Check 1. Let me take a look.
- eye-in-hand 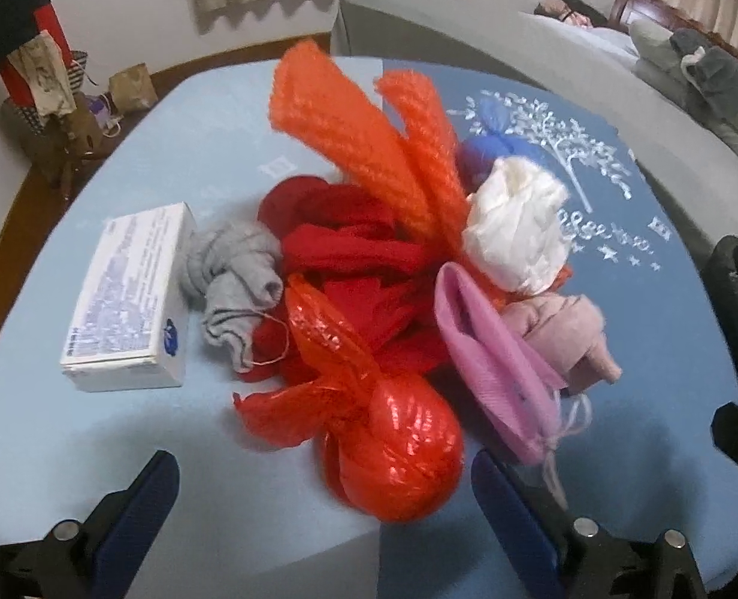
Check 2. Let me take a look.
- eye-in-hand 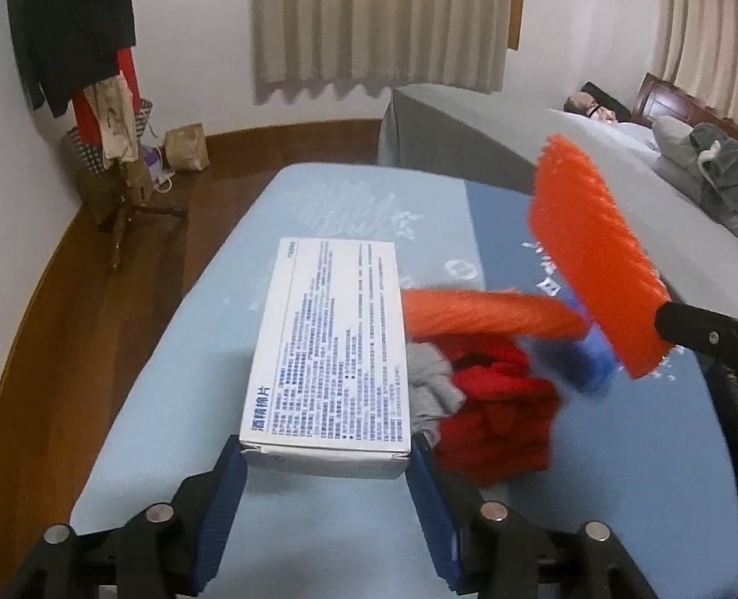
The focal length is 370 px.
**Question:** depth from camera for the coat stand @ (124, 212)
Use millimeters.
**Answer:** 1182 mm

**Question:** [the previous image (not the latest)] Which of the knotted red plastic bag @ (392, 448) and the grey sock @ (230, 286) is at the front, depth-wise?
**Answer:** the knotted red plastic bag

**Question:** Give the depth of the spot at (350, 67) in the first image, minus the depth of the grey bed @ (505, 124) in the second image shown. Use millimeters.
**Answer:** -731 mm

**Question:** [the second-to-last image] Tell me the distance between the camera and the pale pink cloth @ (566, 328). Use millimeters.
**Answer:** 147 mm

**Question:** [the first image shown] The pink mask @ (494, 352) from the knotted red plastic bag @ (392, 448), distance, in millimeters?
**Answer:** 53 mm

